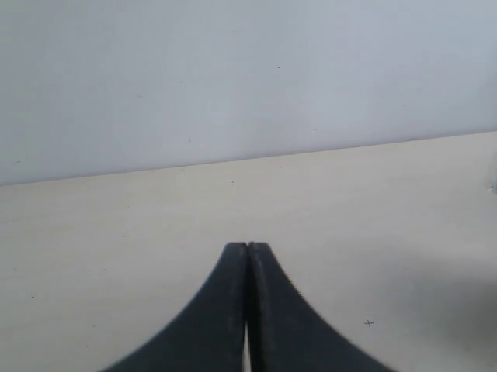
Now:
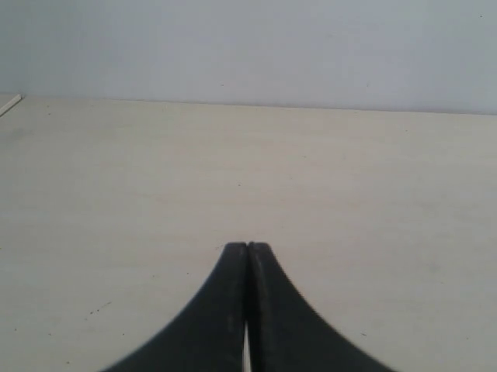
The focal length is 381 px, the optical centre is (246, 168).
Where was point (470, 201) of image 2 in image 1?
[289, 254]
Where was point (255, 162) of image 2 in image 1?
[56, 260]
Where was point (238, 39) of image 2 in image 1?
[26, 111]
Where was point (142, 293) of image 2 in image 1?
out of view
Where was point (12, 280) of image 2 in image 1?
out of view
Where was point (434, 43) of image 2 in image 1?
[241, 97]
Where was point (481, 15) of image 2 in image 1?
[275, 70]
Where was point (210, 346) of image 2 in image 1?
on the gripper
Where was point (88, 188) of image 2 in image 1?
out of view
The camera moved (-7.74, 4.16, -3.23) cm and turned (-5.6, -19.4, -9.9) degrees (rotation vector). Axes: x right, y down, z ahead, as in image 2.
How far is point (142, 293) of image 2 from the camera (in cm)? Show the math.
In image 1: out of view, so can't triangulate
Estimated depth ≈ 32.7 cm
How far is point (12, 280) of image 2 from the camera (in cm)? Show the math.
In image 1: out of view, so can't triangulate
Estimated depth ≈ 33.4 cm
